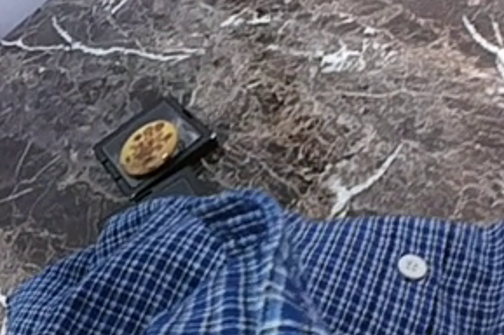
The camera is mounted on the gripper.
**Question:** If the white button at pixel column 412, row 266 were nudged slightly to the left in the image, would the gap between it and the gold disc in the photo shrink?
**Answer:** yes

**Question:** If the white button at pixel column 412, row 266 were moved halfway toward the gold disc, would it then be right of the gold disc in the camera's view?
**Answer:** yes

